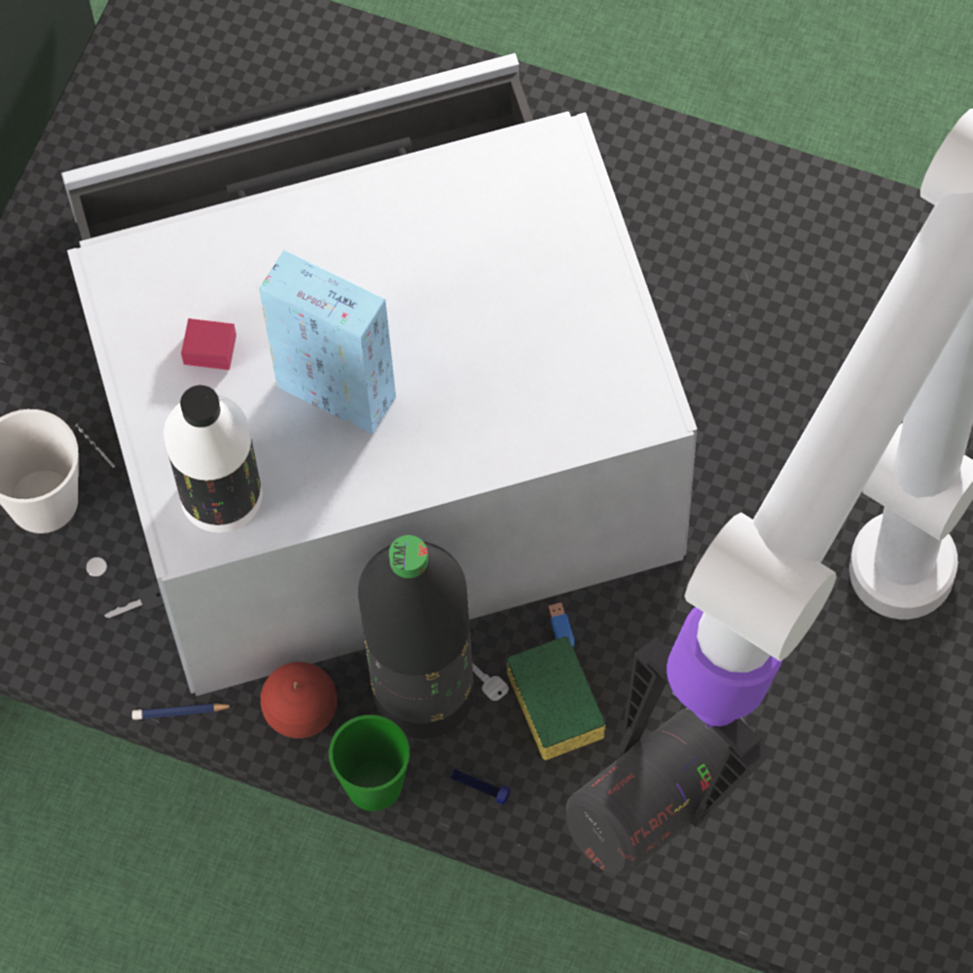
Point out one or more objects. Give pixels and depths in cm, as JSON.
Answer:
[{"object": "cup", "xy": [38, 470], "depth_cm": 295.6}, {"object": "sponge", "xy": [556, 698], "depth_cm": 282.4}]

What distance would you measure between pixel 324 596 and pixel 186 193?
0.488 m

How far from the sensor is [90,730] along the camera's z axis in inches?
144.09

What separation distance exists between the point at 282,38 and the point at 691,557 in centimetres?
65.7

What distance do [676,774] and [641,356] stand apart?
0.422m

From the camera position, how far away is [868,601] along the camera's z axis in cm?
287.9

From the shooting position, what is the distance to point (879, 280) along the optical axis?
3.022 meters

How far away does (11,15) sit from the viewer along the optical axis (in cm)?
316.1

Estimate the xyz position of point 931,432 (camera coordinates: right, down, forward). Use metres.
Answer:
(0.348, -0.042, 2.574)

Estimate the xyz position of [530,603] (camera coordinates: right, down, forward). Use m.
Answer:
(0.039, 0.103, 2.900)

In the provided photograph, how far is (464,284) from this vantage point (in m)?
2.733

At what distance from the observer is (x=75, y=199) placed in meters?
2.994

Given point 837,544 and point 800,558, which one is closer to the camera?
point 800,558

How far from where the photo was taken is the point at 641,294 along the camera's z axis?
2.725 metres

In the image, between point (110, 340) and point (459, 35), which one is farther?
point (459, 35)

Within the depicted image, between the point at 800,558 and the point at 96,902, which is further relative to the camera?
the point at 96,902

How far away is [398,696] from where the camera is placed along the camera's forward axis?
9.064 ft

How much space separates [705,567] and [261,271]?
678 millimetres
